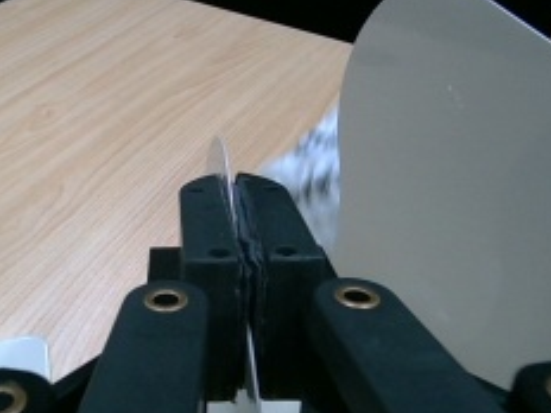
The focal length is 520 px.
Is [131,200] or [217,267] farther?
[131,200]

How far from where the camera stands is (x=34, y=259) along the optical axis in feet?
0.87

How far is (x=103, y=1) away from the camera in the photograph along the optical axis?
519 mm

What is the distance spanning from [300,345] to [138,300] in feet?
0.09

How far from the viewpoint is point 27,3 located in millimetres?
498

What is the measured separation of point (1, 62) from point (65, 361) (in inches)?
11.88

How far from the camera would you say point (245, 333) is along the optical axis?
0.281 feet

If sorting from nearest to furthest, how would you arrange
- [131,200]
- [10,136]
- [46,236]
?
[46,236]
[131,200]
[10,136]

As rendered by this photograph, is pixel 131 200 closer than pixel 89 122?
Yes

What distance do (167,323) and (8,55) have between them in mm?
438

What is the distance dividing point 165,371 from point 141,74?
1.292 ft

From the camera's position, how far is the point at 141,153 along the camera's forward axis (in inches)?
13.55

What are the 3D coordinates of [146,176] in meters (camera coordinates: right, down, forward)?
(-0.084, -0.019, 0.327)

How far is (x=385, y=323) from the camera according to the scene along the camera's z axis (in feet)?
0.23

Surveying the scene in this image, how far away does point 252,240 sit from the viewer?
0.09 meters

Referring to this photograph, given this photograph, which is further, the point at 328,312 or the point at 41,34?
the point at 41,34

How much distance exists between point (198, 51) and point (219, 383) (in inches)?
16.31

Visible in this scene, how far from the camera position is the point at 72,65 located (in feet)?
1.38

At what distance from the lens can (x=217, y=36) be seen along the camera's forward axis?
48.3 centimetres

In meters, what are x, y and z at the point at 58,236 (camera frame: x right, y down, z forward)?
(-0.124, 0.017, 0.279)

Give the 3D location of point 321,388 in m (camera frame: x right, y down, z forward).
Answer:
(0.007, 0.027, 0.078)

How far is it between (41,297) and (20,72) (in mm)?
240

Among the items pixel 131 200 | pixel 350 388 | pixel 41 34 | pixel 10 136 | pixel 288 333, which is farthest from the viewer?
pixel 41 34
